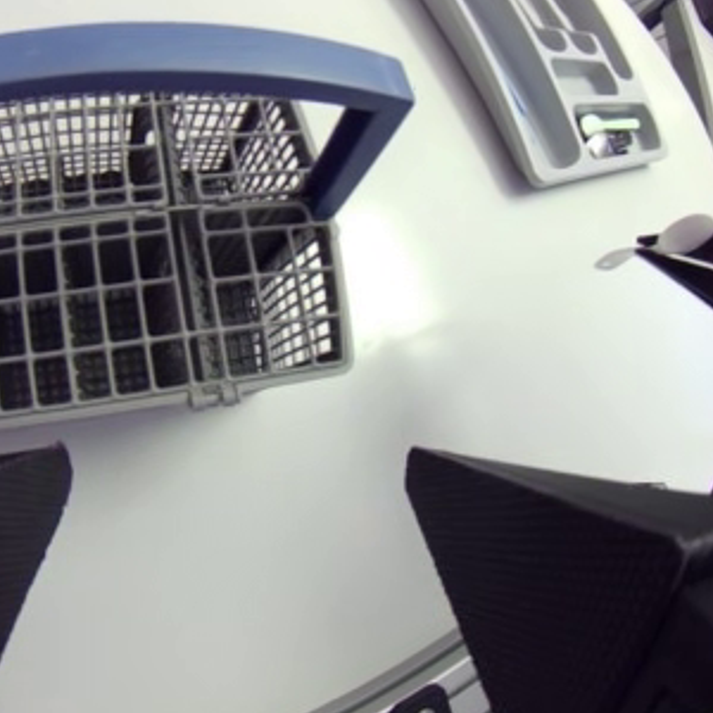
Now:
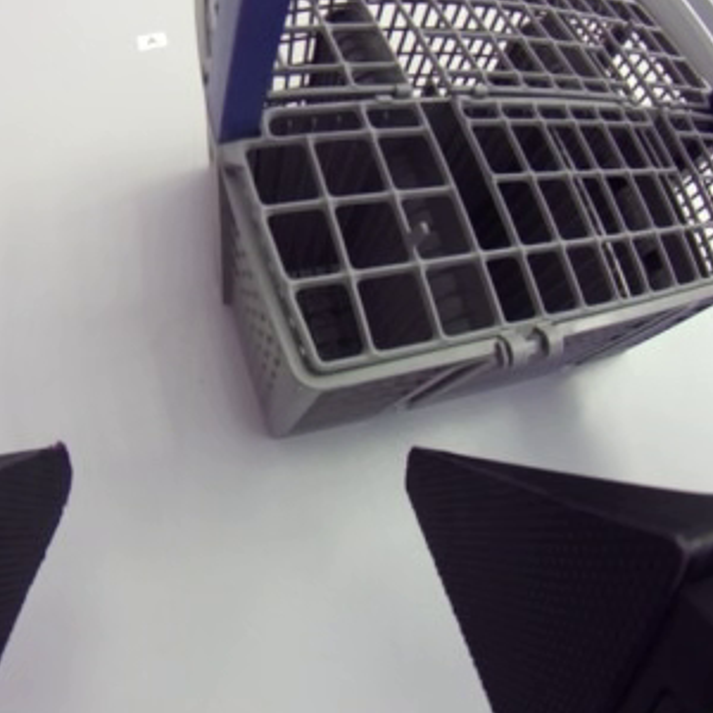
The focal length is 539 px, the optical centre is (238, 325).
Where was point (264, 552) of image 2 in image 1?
out of view
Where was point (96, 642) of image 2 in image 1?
out of view
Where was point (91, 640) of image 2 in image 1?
out of view
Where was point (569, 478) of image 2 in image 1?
on the gripper
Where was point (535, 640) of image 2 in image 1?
on the gripper
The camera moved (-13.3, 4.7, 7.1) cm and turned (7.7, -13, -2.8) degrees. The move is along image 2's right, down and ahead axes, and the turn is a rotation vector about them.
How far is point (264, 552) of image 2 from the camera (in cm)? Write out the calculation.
Match in image 1: out of view, so can't triangulate
Estimated depth: about 21.0 cm
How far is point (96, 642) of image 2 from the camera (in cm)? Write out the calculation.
Match in image 1: out of view, so can't triangulate
Estimated depth: about 19.5 cm
